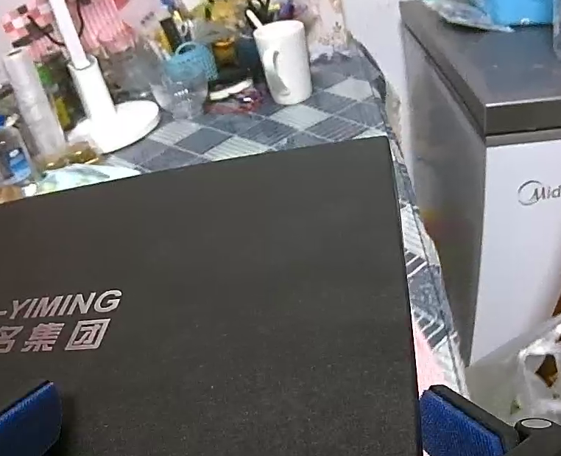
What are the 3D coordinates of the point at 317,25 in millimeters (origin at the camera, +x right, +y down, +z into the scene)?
(75, -386, 1002)

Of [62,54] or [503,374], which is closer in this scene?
[503,374]

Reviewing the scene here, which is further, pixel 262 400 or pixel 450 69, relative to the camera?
pixel 450 69

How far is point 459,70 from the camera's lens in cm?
73.9

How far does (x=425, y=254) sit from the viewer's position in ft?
1.798

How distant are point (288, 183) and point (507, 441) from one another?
0.461 feet

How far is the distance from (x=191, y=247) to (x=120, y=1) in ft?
3.483

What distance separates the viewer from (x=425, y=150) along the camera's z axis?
3.684 ft

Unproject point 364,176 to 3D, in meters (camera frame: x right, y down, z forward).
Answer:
(0.031, -0.019, 0.203)

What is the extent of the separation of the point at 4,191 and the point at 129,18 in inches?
17.78

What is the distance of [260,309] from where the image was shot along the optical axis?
0.519ft

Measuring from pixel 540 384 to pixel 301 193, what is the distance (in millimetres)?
389

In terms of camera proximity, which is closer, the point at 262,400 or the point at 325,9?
the point at 262,400

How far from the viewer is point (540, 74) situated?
0.691 m

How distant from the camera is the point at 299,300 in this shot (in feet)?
0.519

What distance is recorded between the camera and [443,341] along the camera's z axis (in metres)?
0.458

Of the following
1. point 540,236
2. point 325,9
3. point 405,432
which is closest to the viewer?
point 405,432

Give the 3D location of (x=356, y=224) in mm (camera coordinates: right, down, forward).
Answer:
(25, -1, 180)

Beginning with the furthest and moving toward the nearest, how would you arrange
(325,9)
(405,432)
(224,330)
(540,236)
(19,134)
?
(325,9) > (19,134) > (540,236) > (224,330) > (405,432)

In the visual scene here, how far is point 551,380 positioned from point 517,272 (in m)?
0.347

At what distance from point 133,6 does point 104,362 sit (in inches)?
36.89

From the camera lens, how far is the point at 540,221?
74.7 cm

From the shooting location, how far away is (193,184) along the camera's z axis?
22.7 cm
